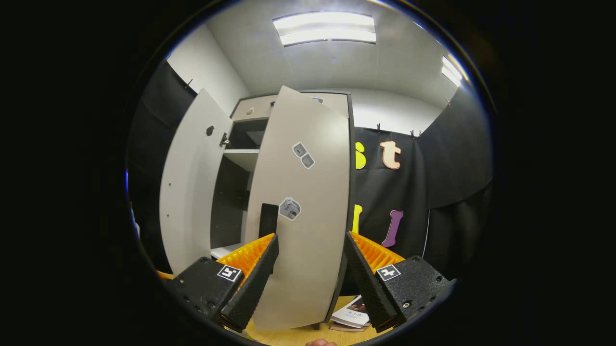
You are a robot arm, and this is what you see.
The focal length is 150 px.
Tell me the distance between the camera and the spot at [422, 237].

66.9 cm

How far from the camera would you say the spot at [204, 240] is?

44.4 cm

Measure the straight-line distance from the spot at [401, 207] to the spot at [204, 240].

108.2 cm

